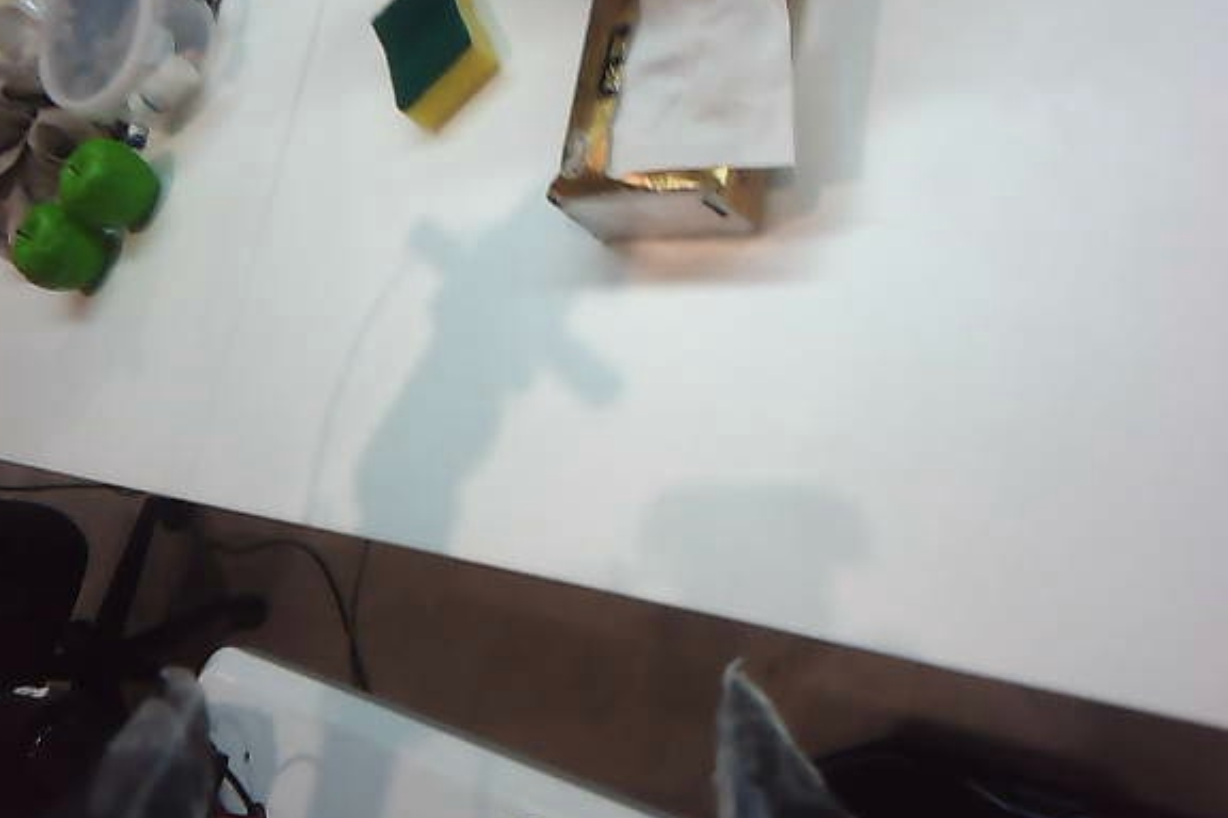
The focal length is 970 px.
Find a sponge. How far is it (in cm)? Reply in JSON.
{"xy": [440, 50], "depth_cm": 63.7}
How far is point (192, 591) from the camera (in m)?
2.063
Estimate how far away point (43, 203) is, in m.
0.913
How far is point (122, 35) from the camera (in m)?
0.895
